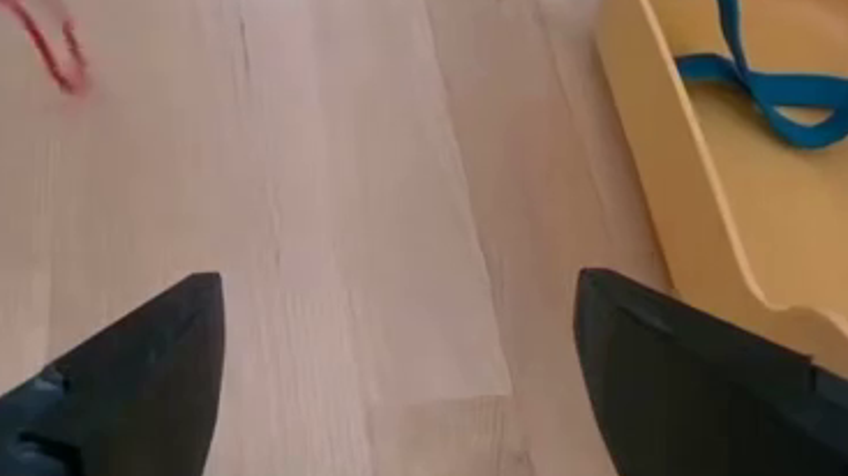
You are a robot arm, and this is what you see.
The gap between the jaw tips and the yellow basket near (830, 211) is about 239 mm.
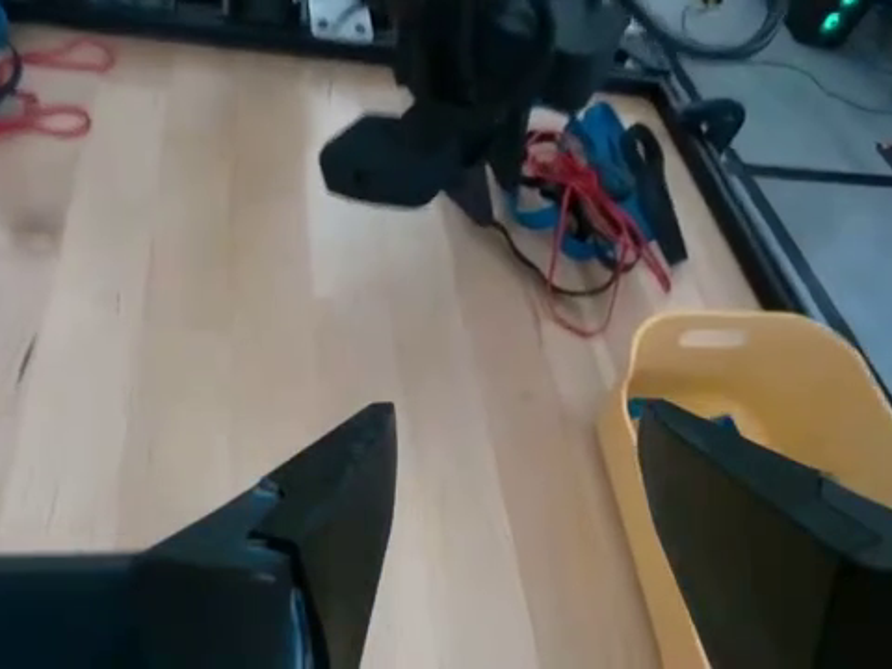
The gap between the jaw tips and the yellow basket near (772, 428) is about 329 mm.
